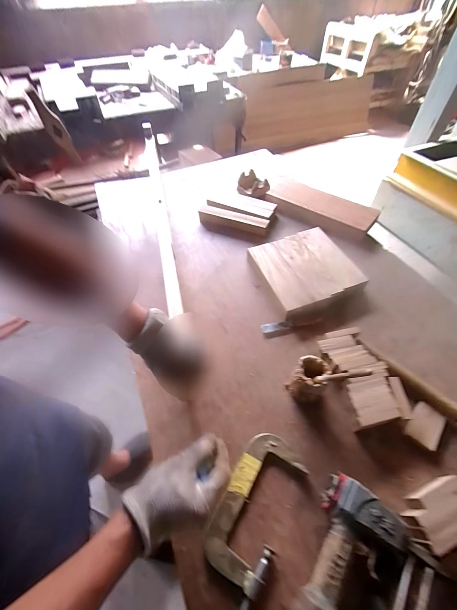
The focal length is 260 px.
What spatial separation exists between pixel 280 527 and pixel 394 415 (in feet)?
0.916

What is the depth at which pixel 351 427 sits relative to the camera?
507 mm

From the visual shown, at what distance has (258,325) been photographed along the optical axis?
25.44 inches

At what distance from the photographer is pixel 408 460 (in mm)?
464

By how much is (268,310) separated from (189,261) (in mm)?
305

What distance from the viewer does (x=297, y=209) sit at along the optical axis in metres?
0.870

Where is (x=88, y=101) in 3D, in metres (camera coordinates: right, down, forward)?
(-0.895, -1.300, 1.651)

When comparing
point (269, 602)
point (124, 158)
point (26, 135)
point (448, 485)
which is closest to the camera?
point (269, 602)

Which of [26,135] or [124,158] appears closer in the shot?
[26,135]

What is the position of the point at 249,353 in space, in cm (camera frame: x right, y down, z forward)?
(5.0, 11.3, 60.7)

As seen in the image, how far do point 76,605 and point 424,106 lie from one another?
8.914 feet

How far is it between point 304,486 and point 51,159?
2.274 m

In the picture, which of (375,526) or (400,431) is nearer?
(375,526)

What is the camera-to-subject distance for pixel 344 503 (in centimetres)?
39.2

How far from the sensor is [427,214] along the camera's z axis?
1595 millimetres

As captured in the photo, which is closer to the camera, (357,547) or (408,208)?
(357,547)

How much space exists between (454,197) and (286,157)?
51.51 inches

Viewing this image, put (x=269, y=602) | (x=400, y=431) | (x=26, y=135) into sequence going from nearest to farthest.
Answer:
(x=269, y=602) < (x=400, y=431) < (x=26, y=135)

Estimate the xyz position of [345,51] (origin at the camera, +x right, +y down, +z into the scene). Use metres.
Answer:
(0.845, -1.828, 1.861)

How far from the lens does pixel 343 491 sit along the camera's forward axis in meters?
0.400

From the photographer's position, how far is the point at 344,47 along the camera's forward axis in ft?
5.970

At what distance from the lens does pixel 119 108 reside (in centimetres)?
166.8

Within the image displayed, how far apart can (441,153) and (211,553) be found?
6.845ft
